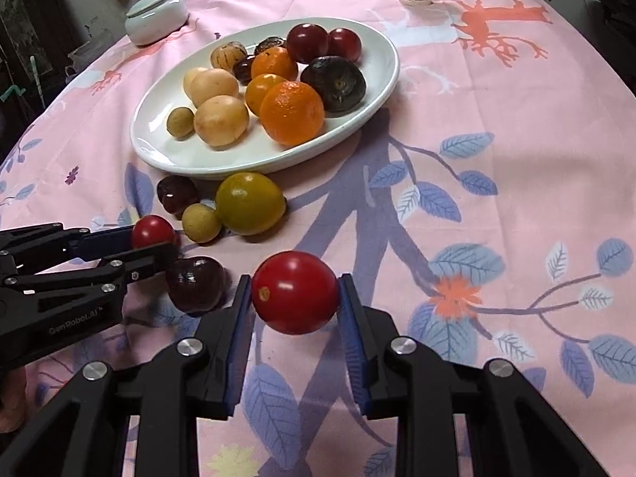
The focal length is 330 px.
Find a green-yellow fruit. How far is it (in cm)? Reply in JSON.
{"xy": [250, 203], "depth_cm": 19.0}
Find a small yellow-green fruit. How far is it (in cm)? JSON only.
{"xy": [202, 223], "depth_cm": 20.3}
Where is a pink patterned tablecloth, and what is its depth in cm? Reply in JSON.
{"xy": [543, 147], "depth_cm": 18.3}
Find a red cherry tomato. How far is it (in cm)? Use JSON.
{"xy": [151, 231], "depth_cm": 19.6}
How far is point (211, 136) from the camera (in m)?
0.25
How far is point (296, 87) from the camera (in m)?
0.22
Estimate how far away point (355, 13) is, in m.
0.41
